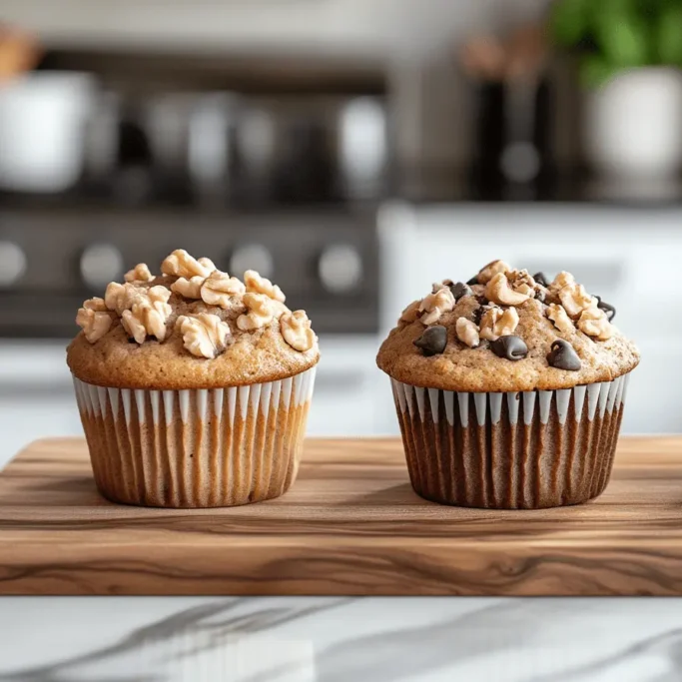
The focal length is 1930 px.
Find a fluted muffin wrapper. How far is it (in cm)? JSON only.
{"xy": [196, 440], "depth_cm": 54.6}
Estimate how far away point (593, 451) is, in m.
0.549
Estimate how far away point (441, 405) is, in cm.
54.6
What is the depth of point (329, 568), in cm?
50.6
